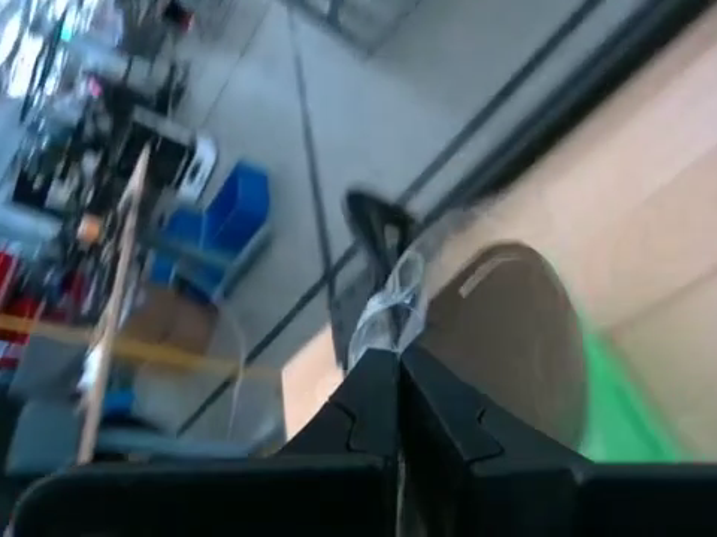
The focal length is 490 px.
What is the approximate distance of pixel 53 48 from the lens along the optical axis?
283.7cm

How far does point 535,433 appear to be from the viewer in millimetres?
66

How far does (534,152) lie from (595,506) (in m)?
0.28

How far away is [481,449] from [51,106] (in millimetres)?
3467

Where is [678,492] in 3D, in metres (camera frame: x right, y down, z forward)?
(0.024, 0.017, 0.036)

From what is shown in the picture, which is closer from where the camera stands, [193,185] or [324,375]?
[324,375]

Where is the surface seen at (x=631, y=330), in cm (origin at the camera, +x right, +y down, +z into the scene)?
(12.3, 2.8, 22.1)

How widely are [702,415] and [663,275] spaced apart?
60mm

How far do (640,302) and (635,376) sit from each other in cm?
3.4

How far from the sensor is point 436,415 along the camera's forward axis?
0.07 m

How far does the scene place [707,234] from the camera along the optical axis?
206 millimetres

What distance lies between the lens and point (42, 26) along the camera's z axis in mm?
2811

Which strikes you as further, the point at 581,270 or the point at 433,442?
the point at 581,270

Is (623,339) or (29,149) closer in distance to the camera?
(623,339)

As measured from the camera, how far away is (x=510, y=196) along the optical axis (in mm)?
297

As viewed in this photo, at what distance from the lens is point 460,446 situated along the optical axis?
0.06m

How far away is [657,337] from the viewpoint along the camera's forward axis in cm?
21.1

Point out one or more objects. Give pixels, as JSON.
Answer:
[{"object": "grey disc", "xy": [510, 342]}]
